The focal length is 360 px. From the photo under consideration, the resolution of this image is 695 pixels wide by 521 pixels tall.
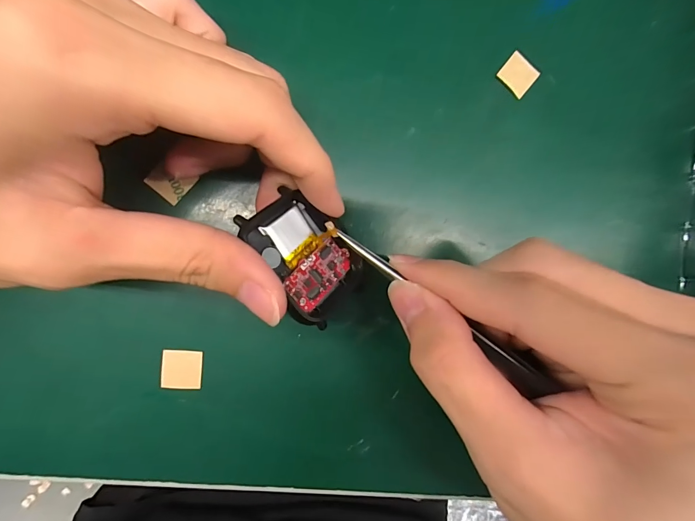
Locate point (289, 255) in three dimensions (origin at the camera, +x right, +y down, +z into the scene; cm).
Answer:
(-2.1, -0.2, 13.0)

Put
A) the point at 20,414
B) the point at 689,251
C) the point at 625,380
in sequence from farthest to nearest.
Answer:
the point at 689,251, the point at 20,414, the point at 625,380

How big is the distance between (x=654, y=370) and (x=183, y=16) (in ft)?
0.586

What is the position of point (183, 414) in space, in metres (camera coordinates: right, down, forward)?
(-0.067, 0.063, 0.147)

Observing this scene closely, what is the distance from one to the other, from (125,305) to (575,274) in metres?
0.160

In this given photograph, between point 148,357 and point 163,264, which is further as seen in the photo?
point 148,357

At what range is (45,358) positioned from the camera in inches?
5.59

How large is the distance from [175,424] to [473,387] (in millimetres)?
117

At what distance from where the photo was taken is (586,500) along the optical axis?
0.102m

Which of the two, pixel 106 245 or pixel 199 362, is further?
pixel 199 362

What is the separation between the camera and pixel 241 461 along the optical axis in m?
0.151

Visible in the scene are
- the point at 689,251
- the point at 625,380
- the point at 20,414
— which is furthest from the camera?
the point at 689,251

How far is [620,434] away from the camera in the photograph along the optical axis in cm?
9.9

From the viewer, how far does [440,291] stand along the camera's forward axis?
12.2 cm

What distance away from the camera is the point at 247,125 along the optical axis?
0.098 meters

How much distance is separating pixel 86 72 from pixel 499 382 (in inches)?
5.24

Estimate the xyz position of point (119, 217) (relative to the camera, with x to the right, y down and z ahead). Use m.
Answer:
(-0.063, -0.012, 0.100)

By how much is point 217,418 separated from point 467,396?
10.2 centimetres

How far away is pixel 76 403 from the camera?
144mm

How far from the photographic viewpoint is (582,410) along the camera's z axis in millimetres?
106

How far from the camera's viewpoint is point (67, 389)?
14.3 centimetres

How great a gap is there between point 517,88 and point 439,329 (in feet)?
0.387
